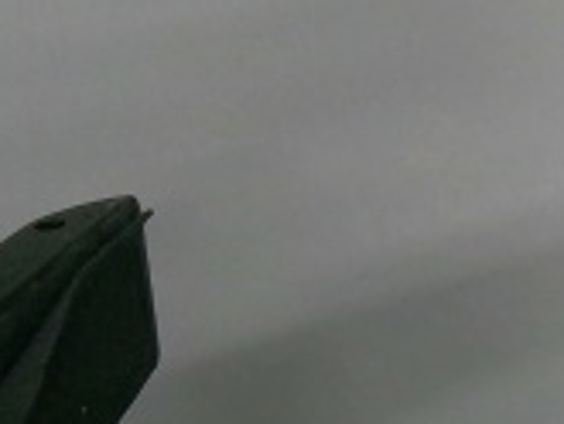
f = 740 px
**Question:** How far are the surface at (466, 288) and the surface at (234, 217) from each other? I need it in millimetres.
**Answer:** The distance is about 43 millimetres.

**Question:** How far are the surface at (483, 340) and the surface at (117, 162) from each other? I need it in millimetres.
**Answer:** The distance is about 70 millimetres.

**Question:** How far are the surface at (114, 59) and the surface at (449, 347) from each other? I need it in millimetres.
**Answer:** The distance is about 77 millimetres.

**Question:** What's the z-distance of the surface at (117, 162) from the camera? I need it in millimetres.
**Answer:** The camera is 135 millimetres from the surface at (117, 162).

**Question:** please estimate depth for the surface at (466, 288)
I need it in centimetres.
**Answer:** I'd say 12.9 centimetres.

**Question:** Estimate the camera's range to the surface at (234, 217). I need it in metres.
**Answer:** Somewhere near 0.133 metres.

